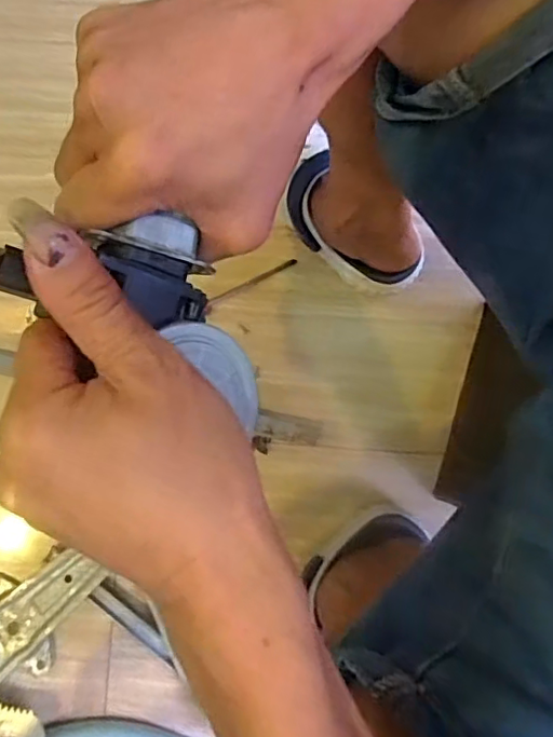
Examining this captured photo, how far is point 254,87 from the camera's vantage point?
0.205 metres

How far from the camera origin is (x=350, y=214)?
588 mm

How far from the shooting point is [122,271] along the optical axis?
21.3 cm

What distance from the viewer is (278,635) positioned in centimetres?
19.7

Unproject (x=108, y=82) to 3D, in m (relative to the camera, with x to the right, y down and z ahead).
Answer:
(-0.057, -0.097, 0.190)

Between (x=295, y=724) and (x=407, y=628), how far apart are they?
175 mm

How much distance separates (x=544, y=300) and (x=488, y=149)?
11.5 centimetres

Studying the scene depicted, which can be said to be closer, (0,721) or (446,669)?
(446,669)

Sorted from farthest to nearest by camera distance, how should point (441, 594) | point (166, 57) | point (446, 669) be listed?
point (441, 594), point (446, 669), point (166, 57)

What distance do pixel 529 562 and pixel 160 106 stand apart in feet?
1.043

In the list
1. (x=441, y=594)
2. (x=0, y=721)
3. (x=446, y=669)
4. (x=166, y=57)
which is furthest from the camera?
(x=0, y=721)

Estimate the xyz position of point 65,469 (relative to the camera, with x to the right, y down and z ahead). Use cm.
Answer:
(-6.5, 2.9, 18.4)

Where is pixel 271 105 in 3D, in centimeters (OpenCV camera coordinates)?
(-0.3, -9.4, 20.9)

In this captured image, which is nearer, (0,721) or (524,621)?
(524,621)

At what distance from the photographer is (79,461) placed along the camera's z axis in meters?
0.184

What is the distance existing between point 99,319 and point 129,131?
0.063 meters

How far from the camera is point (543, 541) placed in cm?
38.5

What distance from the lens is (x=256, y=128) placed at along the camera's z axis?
0.208 meters

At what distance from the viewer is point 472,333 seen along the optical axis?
721mm

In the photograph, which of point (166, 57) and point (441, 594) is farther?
point (441, 594)

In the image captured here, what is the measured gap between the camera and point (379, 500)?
27.48 inches

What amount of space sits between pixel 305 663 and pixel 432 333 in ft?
1.849

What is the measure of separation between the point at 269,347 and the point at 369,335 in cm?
11.7
